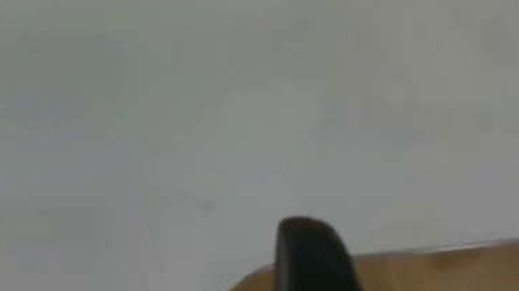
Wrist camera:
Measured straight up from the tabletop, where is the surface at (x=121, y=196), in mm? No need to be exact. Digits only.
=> 0
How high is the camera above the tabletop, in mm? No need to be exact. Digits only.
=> 473
